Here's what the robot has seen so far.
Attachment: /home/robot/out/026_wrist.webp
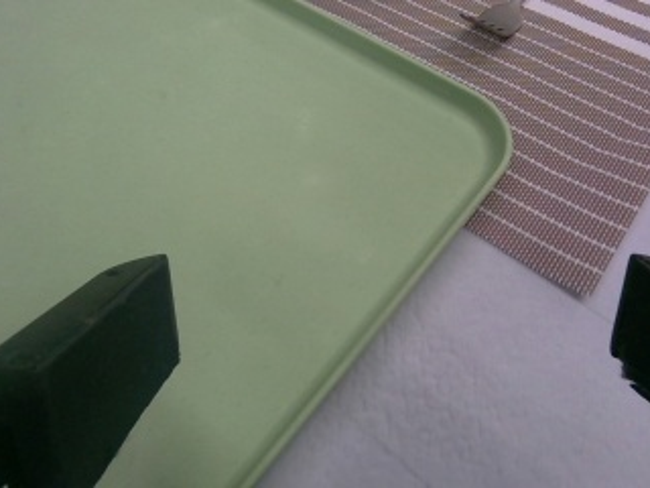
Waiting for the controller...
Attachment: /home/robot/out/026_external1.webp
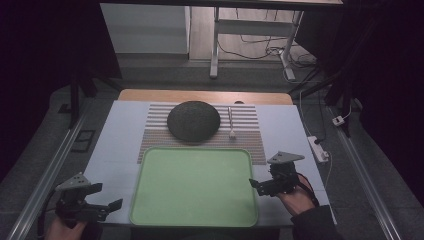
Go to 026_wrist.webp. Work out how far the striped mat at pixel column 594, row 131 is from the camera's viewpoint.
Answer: 20.9 cm.
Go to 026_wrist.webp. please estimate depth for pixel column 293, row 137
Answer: 21.8 cm.
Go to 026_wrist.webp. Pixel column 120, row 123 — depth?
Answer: 23.2 cm.
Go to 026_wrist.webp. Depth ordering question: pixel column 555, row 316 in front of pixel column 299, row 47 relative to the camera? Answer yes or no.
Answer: Yes.
